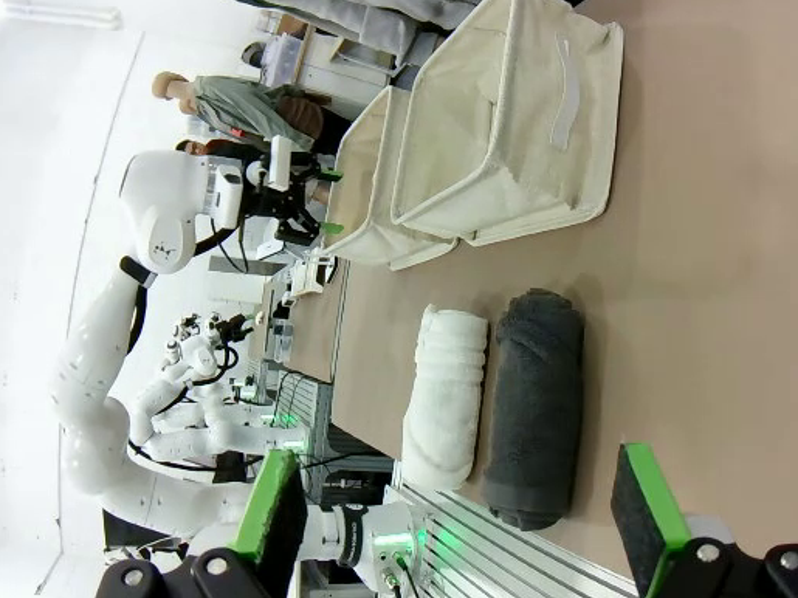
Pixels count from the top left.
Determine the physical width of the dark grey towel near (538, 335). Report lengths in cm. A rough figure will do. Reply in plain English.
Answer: The dark grey towel near (538, 335) has a width of 8 cm.
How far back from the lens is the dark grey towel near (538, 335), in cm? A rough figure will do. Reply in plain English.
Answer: Measured from the camera, the dark grey towel near (538, 335) is 48 cm away.
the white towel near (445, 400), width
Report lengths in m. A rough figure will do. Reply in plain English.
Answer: From the image, the width of the white towel near (445, 400) is estimated at 0.08 m.
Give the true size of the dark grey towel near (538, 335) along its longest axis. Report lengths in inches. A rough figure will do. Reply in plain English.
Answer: At its longest, the dark grey towel near (538, 335) measures roughly 8 in.
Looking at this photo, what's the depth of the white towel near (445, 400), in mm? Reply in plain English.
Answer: From the lens, the white towel near (445, 400) is about 625 mm away.
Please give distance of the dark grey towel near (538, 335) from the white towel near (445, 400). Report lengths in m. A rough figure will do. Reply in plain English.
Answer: In the real scene, the dark grey towel near (538, 335) and the white towel near (445, 400) are separated by 0.19 m, point to point.
